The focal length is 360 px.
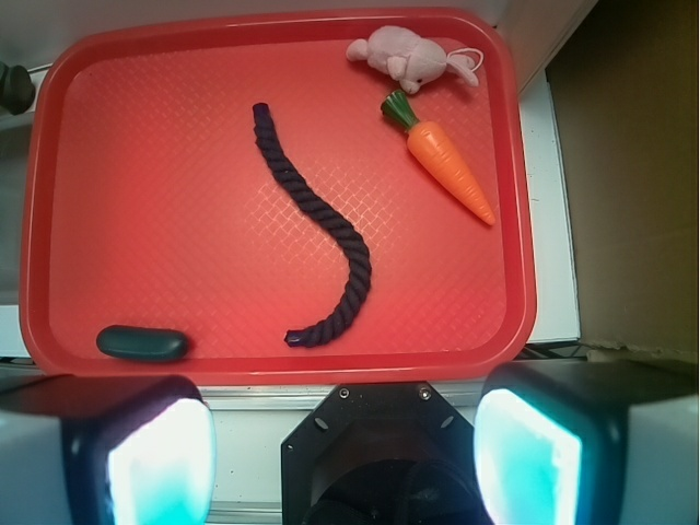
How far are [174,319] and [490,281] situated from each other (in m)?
0.263

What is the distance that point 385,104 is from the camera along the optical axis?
0.292m

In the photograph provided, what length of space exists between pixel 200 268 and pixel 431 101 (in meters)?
0.243

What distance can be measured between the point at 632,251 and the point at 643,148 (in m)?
0.069

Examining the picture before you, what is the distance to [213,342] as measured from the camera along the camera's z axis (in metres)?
0.295

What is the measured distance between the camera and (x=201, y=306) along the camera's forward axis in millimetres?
298

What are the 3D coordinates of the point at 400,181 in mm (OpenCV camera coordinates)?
(57, -73, 302)

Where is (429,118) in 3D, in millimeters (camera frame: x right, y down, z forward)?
(83, -128, 305)

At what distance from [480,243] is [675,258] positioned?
5.12 inches

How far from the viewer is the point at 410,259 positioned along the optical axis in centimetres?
29.6

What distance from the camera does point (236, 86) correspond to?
1.029ft

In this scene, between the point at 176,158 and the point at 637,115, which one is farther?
the point at 176,158

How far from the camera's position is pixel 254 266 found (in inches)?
11.79

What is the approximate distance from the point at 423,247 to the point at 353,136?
0.367ft

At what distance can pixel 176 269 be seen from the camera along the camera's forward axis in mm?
301

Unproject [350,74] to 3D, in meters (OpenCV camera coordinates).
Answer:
(0.016, -0.170, 0.312)

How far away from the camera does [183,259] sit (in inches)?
11.87

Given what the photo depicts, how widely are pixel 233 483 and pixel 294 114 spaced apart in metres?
0.316

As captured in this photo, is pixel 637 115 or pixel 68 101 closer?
pixel 637 115

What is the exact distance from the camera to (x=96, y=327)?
299 millimetres
